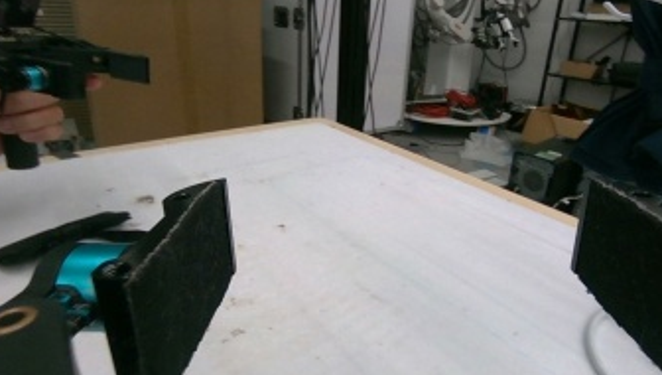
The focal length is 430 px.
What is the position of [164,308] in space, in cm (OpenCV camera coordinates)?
(-2.7, 2.0, 7.2)

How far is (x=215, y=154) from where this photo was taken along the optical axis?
600mm

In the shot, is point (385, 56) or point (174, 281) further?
point (385, 56)

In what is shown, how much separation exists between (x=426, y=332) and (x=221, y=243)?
0.227 m

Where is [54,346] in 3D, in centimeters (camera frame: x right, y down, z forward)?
(-3.3, 1.9, 5.4)

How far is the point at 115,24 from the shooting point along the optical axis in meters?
1.720

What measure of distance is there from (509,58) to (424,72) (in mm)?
779

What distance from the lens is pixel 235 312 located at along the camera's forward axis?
0.998ft

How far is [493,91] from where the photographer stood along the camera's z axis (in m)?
3.157

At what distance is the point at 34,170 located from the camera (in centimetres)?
53.8

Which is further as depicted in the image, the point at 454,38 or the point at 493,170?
the point at 454,38

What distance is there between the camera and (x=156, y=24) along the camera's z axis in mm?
1797

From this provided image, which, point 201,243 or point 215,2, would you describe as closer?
point 201,243

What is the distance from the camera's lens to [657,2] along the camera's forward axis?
18.5cm

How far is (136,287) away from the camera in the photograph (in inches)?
2.53

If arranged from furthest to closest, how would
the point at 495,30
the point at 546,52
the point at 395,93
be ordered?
the point at 546,52 > the point at 495,30 > the point at 395,93

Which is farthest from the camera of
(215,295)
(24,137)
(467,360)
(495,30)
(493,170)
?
(495,30)

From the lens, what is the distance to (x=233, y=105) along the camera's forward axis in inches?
82.27

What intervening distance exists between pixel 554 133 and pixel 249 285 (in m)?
2.510

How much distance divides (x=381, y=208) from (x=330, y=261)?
0.119 metres

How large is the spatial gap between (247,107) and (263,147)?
5.106 ft

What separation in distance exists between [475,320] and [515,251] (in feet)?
0.375

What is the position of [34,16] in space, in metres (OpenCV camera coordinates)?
(-0.243, -0.140, 0.365)
